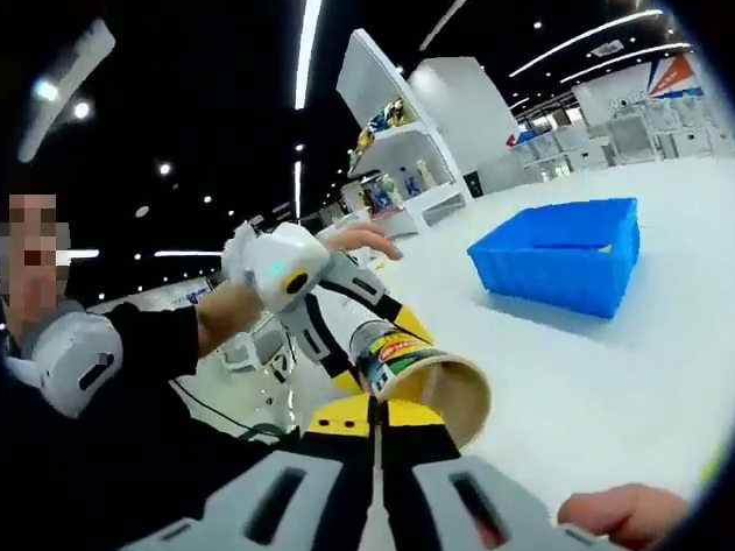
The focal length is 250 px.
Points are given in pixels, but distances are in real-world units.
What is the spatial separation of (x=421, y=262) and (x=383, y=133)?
30.22 inches

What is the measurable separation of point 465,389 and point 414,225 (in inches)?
42.63

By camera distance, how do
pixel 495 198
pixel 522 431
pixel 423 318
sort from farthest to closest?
pixel 495 198 → pixel 423 318 → pixel 522 431

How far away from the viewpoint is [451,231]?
868mm

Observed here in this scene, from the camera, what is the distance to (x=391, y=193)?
1203 millimetres

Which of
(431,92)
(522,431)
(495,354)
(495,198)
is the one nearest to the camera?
(522,431)

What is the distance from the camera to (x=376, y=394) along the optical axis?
111 millimetres

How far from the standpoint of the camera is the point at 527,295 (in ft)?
0.867

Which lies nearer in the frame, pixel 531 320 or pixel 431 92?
pixel 531 320

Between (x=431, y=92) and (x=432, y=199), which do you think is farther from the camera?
(x=431, y=92)

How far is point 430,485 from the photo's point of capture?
1.72 inches

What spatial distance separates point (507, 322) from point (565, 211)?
0.686 feet

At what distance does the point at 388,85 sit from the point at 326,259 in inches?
55.75

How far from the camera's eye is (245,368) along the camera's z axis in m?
1.407

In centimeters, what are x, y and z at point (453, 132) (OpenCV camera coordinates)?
(99.3, -169.2, 240.8)

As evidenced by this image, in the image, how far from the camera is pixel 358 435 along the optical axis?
0.228 ft

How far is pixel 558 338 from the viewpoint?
0.604ft

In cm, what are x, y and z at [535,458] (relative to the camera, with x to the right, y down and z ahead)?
(11.2, 12.5, 10.2)

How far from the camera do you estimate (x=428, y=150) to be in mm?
1191

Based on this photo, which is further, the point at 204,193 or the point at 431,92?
the point at 204,193

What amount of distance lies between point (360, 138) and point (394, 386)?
1.570 m

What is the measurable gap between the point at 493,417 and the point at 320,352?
0.172 metres

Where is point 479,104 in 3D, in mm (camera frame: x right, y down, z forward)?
(1397, -2203, 2337)
